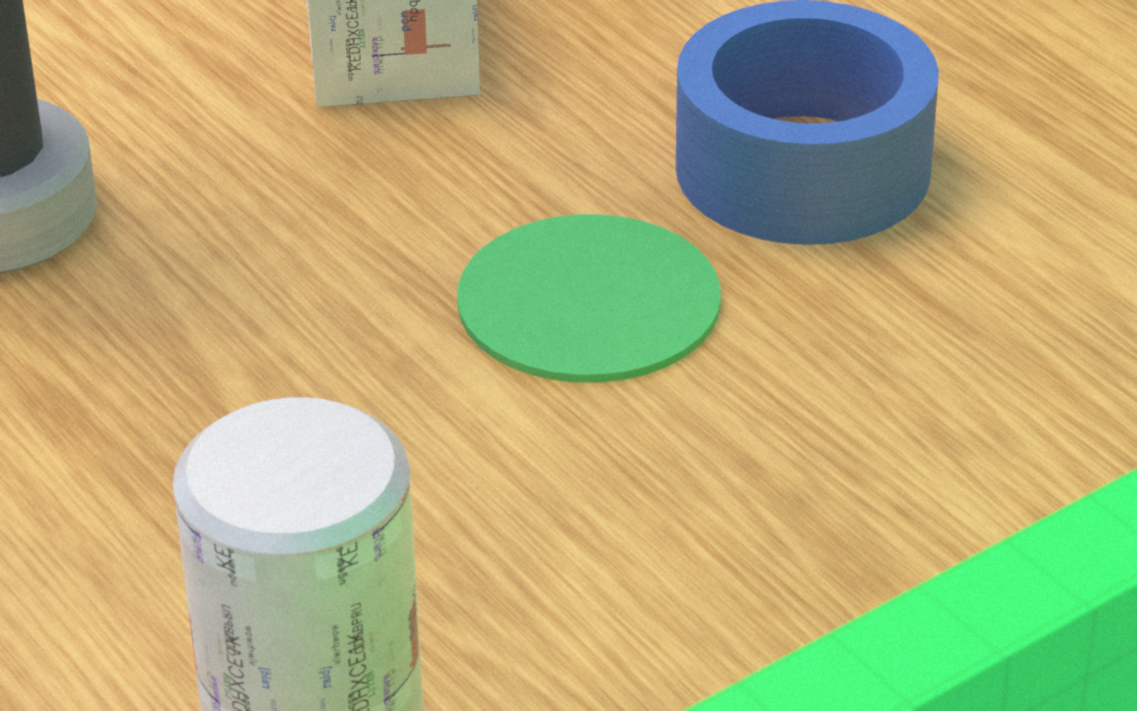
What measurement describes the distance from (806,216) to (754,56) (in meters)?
0.09

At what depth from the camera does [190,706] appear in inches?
38.66

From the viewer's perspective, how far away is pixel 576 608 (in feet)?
3.33

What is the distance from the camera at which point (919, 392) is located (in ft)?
3.62

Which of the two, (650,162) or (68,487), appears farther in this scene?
(650,162)

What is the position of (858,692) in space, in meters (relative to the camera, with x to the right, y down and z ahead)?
(0.043, 0.050, 0.448)

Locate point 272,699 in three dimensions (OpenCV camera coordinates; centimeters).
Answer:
(-8.4, 9.7, 84.8)

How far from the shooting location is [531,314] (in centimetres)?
113.7

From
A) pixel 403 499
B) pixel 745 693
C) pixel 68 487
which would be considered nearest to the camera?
pixel 745 693

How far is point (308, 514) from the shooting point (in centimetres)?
81.9

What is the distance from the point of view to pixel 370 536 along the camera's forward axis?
2.694 ft

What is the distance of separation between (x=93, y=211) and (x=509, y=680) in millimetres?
308

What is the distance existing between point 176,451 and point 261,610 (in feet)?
0.87

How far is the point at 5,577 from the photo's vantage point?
1.03 meters

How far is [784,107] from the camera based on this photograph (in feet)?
4.08

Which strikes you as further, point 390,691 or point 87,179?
point 87,179

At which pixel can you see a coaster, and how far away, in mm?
(589, 298), 1144 mm

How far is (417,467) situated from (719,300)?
14.5 cm
